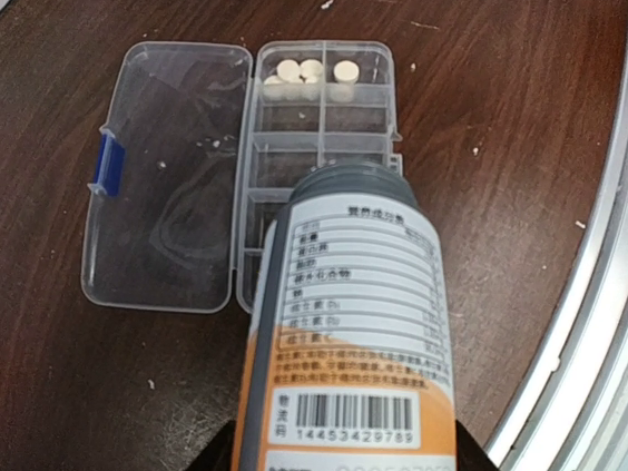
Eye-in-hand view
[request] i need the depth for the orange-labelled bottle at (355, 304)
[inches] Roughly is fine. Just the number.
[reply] 3
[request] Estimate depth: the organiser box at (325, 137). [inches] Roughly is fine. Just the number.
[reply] 6
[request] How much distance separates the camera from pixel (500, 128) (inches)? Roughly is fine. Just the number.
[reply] 7
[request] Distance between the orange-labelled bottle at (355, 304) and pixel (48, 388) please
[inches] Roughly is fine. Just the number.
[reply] 8
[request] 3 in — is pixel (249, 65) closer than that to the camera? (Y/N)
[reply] N
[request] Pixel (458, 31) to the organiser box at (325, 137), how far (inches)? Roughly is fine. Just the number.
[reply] 4
